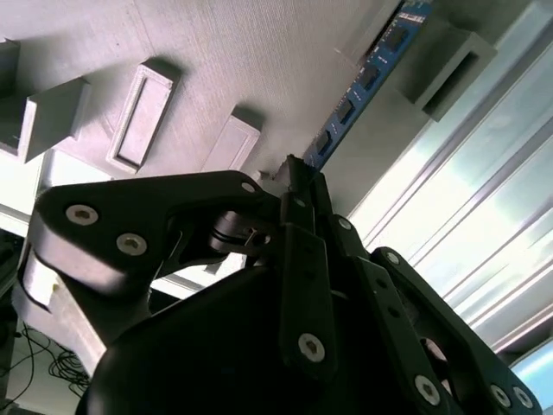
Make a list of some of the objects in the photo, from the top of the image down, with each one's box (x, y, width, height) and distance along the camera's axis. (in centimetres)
- gray slotted block: [397, 18, 100, 103]; 14.0 cm
- gray slotted block: [106, 60, 75, 114]; 16.0 cm
- gray slotted block: [16, 78, 74, 85]; 15.3 cm
- gray slotted block: [201, 115, 59, 57]; 17.3 cm

